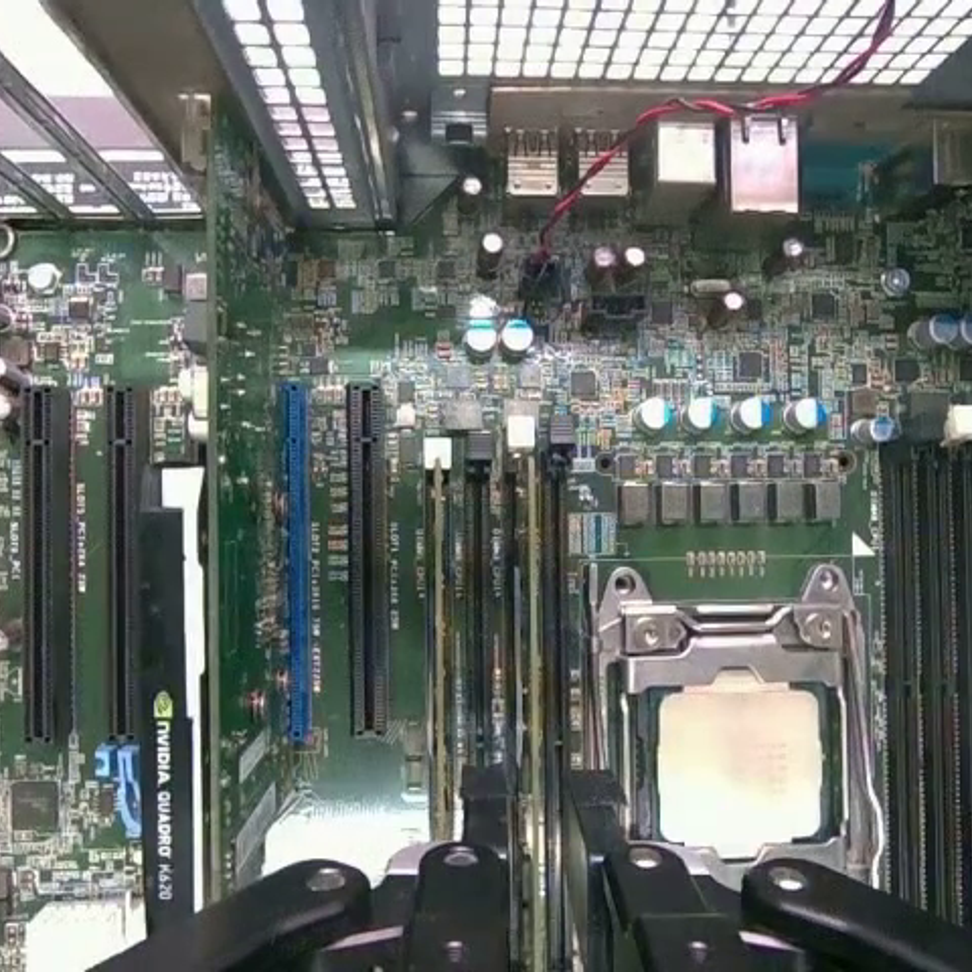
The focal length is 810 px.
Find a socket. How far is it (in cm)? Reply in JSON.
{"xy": [736, 762], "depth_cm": 20.8}
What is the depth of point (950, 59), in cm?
17.4
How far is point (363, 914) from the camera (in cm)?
9.5
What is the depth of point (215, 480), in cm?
14.0
